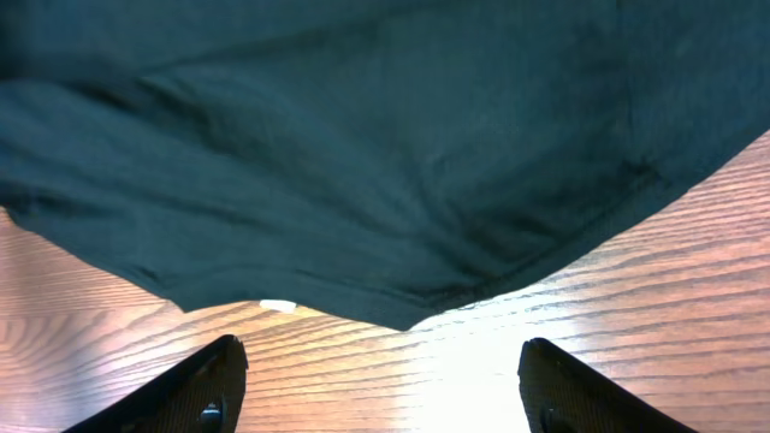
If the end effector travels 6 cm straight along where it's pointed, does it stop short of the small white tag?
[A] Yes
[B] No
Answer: A
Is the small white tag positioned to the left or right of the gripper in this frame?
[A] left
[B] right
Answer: A
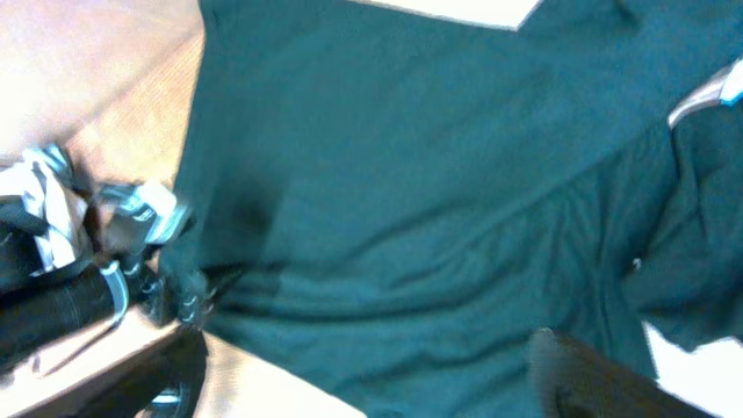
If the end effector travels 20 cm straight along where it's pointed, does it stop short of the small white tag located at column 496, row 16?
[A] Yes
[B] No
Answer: A
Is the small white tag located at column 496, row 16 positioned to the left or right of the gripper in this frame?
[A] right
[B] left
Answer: A
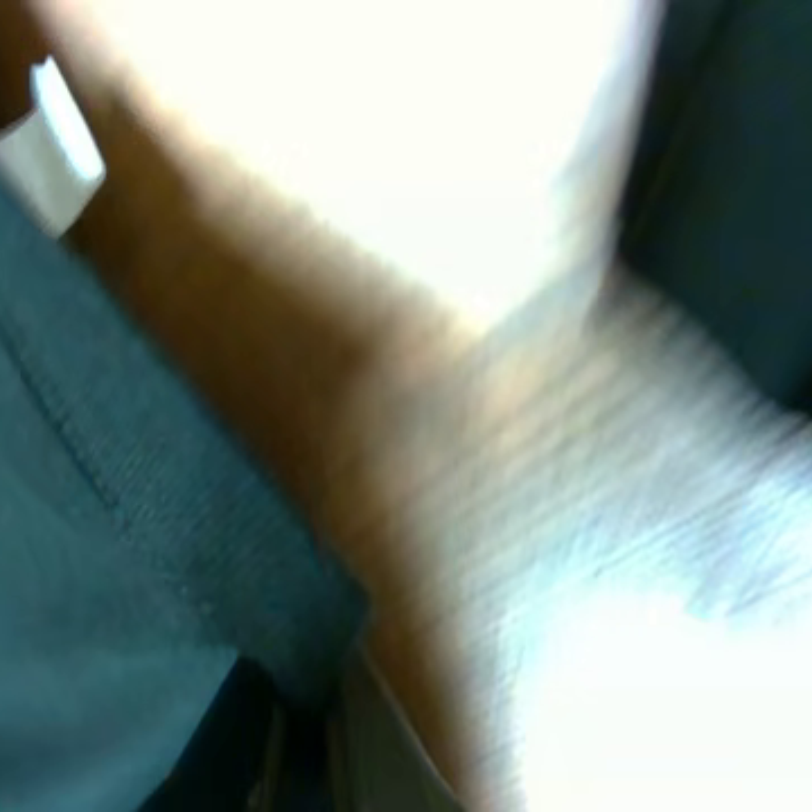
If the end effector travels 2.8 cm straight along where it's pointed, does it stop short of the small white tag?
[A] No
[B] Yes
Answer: B
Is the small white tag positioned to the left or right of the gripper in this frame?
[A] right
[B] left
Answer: B
